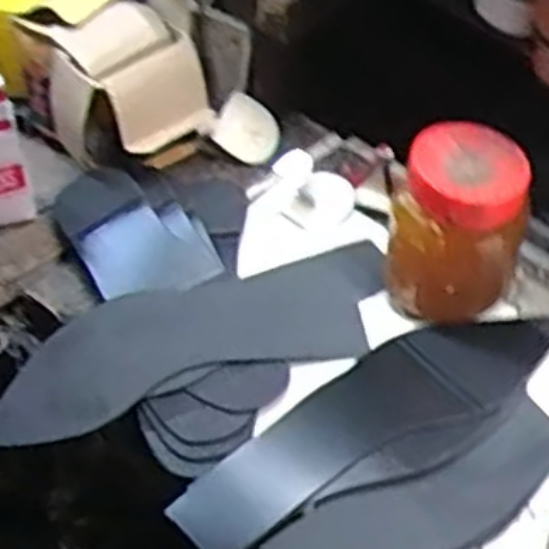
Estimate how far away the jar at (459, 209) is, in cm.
60.6
